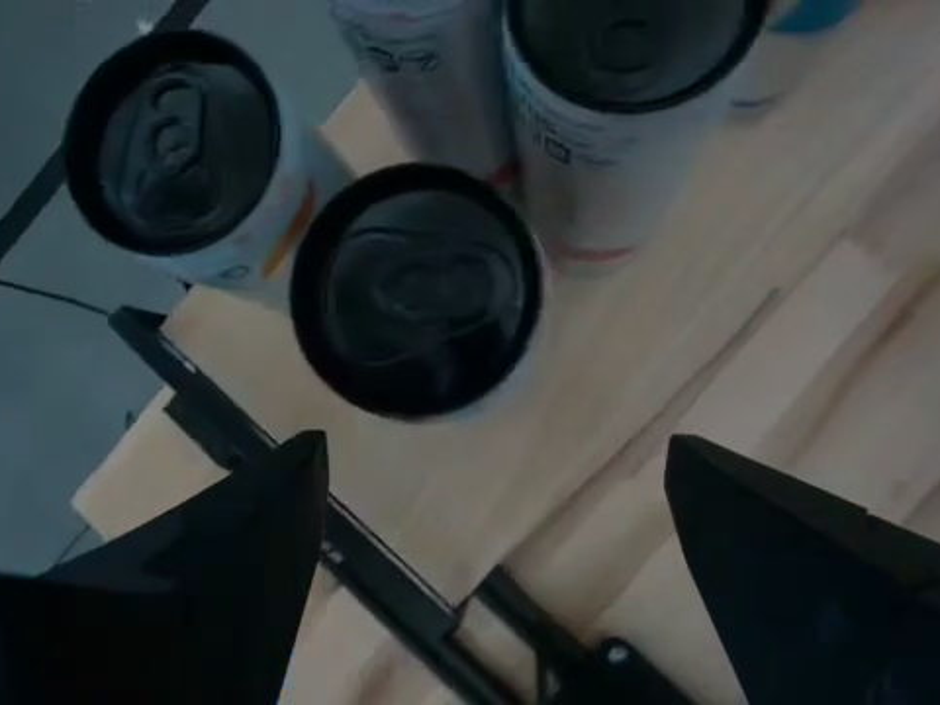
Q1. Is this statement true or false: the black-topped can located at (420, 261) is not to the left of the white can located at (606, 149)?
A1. false

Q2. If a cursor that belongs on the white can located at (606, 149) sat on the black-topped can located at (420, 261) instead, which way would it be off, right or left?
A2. left

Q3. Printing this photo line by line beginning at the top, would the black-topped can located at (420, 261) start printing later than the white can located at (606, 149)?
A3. yes

